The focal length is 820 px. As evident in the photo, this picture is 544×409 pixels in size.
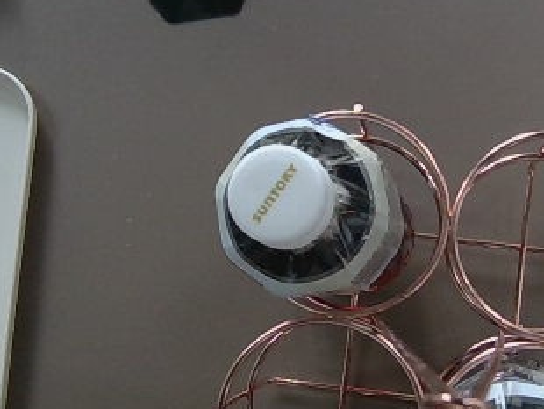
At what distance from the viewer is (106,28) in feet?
1.648

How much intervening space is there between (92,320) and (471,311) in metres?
0.213

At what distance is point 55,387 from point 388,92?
25.2 cm

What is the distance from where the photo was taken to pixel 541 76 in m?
0.458

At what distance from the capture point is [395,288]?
1.475ft

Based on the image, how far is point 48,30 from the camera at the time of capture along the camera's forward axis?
507mm

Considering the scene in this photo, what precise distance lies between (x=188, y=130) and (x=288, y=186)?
25.7 cm

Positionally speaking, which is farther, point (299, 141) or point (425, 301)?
point (425, 301)

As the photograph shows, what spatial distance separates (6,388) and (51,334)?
0.125 ft

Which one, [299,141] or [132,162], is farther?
[132,162]

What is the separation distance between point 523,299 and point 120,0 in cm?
29.6

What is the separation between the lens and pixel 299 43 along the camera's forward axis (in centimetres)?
48.3

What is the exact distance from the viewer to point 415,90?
0.468 m

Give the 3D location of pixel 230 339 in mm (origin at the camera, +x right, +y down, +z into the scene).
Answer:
(-23, 76, 460)

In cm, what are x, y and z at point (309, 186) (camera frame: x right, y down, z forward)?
(1.1, -0.5, 23.5)

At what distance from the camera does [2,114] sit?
50.1cm

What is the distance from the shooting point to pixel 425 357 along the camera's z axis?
0.442m

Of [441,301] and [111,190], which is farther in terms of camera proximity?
[111,190]

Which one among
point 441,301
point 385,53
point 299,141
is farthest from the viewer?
point 385,53

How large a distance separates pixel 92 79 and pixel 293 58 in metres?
0.121

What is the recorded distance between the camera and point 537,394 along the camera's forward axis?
0.805 feet

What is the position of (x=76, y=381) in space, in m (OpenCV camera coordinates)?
(-0.109, 0.099, 0.469)

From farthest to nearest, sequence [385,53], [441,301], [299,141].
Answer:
[385,53]
[441,301]
[299,141]
